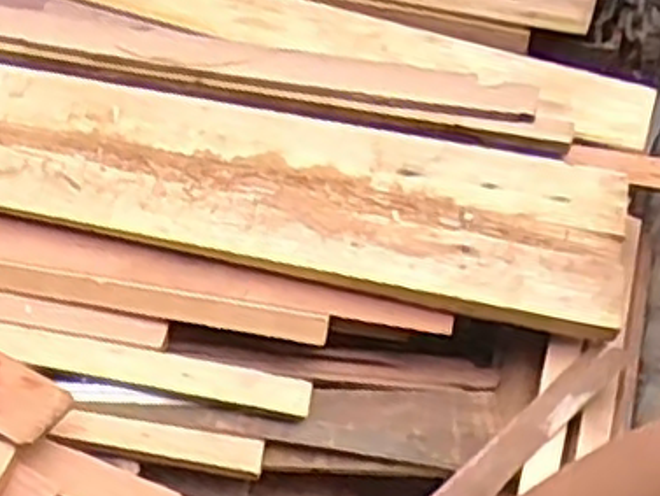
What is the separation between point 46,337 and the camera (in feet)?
2.283

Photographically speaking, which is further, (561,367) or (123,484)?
(561,367)

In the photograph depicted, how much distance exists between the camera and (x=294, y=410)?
0.679m

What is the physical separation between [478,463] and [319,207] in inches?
8.54

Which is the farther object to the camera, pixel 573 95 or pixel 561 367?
pixel 573 95

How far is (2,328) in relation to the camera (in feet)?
2.276

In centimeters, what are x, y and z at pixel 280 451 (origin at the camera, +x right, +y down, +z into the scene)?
(-3.3, 13.5, 67.6)

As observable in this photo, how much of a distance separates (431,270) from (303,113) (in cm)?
17.1

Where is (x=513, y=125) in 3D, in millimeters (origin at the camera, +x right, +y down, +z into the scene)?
(140, -93, 799)

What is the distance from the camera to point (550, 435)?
674 mm

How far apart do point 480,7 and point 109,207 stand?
0.402m

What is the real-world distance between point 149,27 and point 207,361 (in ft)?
1.103

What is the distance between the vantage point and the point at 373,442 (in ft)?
2.223

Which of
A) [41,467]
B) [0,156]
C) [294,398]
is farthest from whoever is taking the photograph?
[0,156]

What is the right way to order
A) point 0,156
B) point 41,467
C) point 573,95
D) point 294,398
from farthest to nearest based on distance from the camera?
point 573,95
point 0,156
point 294,398
point 41,467

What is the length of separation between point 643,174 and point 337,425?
12.17 inches

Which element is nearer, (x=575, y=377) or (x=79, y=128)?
(x=575, y=377)

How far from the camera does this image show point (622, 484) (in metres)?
0.389

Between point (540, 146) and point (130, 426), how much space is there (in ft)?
1.214

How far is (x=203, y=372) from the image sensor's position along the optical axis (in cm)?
68.7

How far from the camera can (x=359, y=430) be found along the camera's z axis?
2.240 feet

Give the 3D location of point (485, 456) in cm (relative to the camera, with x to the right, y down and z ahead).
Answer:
(10.0, 13.4, 66.2)

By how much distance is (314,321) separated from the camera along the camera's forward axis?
0.718 m
